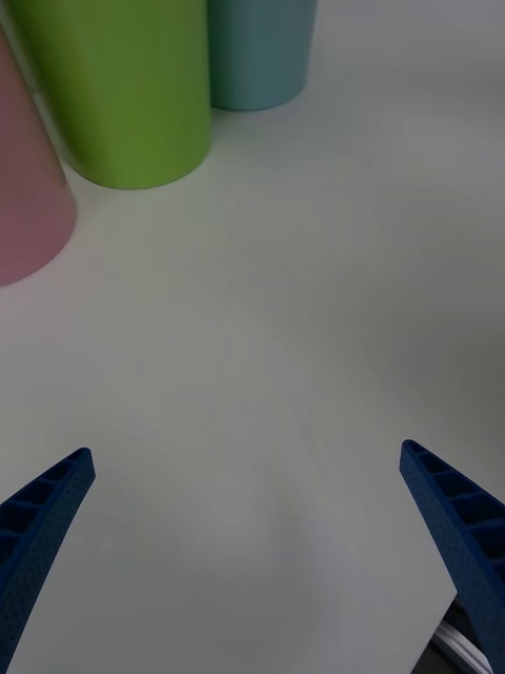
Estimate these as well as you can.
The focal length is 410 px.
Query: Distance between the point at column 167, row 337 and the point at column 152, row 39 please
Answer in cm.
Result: approx. 21.0 centimeters
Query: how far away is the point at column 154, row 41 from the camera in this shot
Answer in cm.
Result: approx. 28.5 centimeters
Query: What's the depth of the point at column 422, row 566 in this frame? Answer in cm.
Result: approx. 26.5 centimeters
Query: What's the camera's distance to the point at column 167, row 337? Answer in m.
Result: approx. 0.324 meters
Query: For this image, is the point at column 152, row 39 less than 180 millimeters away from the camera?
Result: nope
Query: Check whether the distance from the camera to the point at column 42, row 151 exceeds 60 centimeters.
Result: nope
